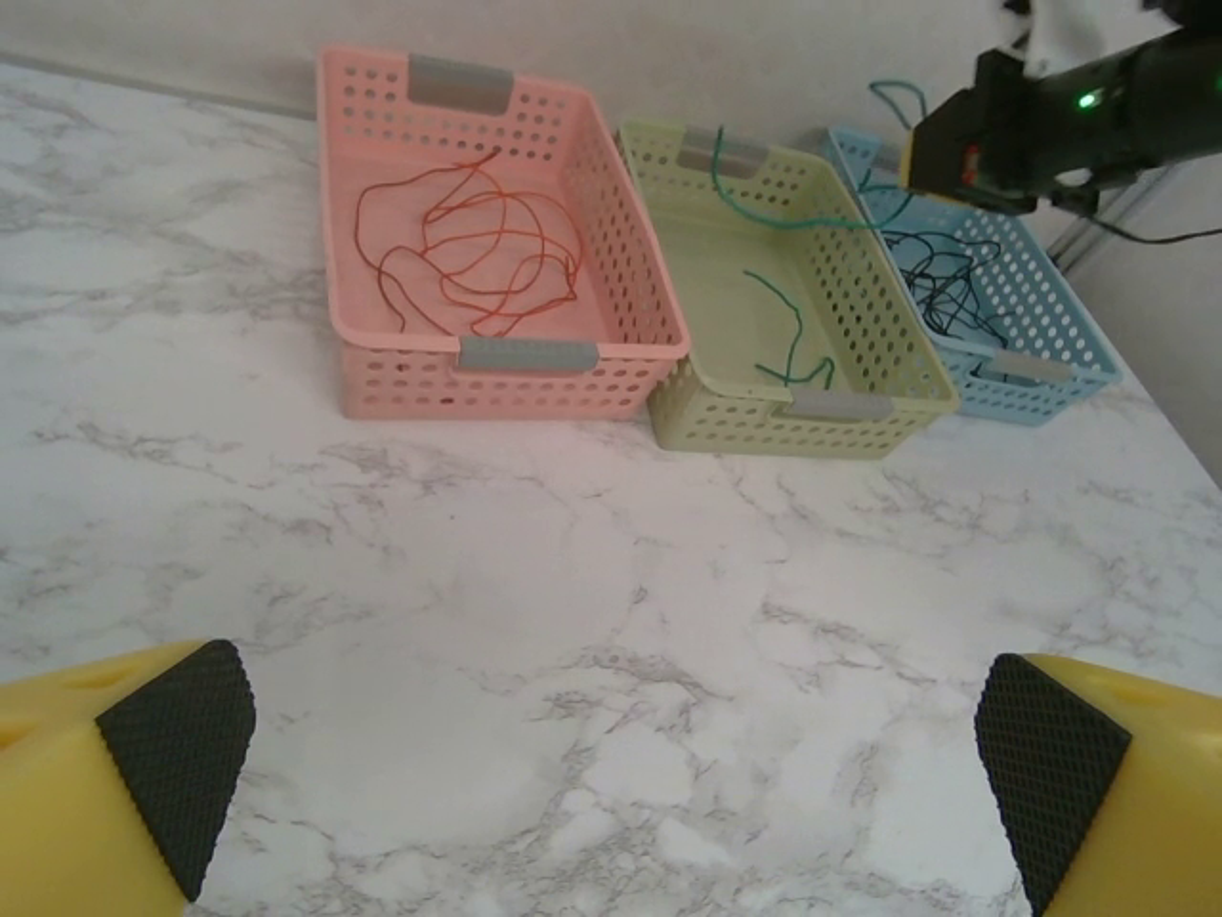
From the viewpoint of the camera, is the blue basket seen at 1003,377 to the right or left of the pink basket seen at 401,115?
1. right
2. left
-> 1
To drag the green basket seen at 715,405 across to the pink basket seen at 401,115, does it go up or down in the image?
1. down
2. up
-> 2
In image coordinates, must the blue basket seen at 1003,377 move up or down to reach the pink basket seen at 401,115?
1. down
2. up
-> 2
Is the pink basket seen at 401,115 too wide to fit between gripper fingers opened all the way to 400 mm?
1. Yes
2. No
-> 2
If the green basket seen at 715,405 stays put, which way does the blue basket seen at 1003,377 go to reach it, right or left?
1. right
2. left
-> 2
